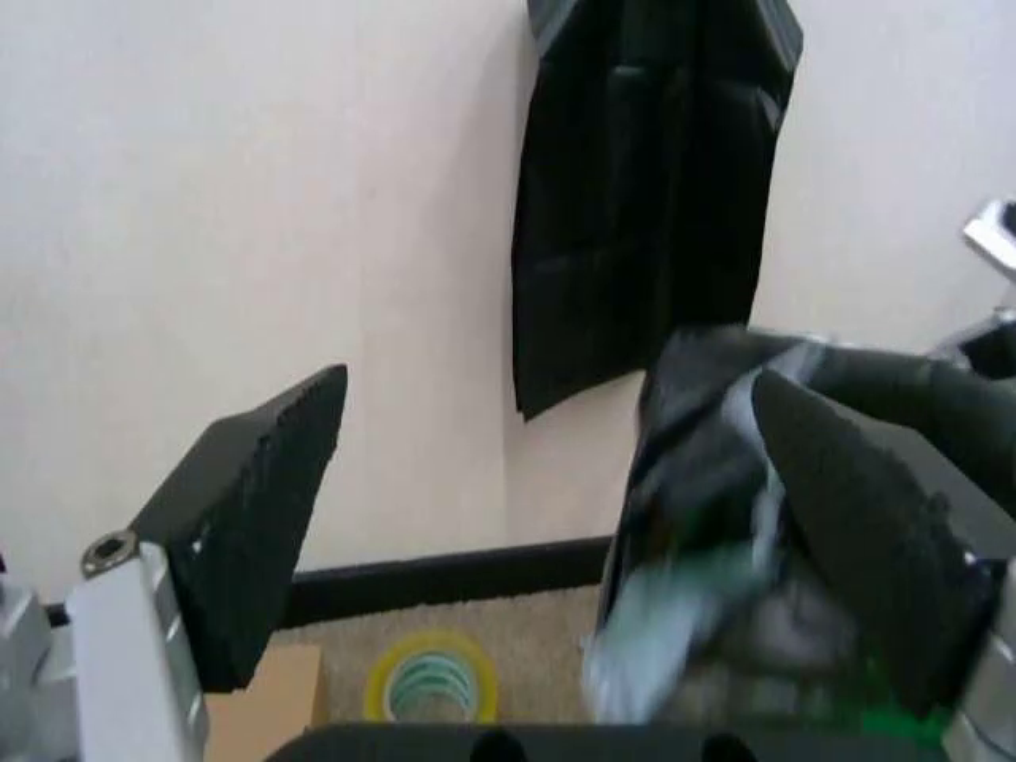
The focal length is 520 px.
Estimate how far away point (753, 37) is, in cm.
42.6
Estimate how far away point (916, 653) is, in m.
0.08
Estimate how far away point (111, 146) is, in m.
0.42
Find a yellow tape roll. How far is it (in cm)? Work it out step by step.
Location: (435, 659)
Opposite edges: (369, 676), (494, 676)
Size in pixels = 494 - 369 = 125 px
Actual size ≈ 12.0 cm
Depth = focal length * actual size / size in pixels = 520 * 12.0 / 125 = 49.9 cm
